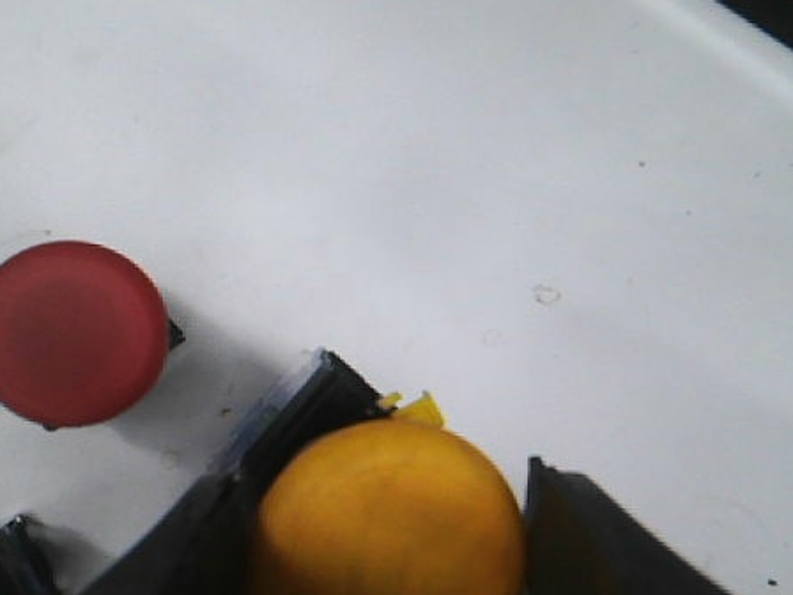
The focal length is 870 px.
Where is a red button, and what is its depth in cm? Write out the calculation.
Position in the image: (68, 328)
Edge pixels: (68, 241), (68, 425)
Span in the image = 425 − 241 = 184 px
True span ≈ 3.7 cm
Distance from the camera = focal length × true span ÷ span in the image = 870 × 3.7 ÷ 184 = 17.5 cm
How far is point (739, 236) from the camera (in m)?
0.293
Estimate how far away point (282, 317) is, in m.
0.259
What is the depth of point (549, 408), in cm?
27.6
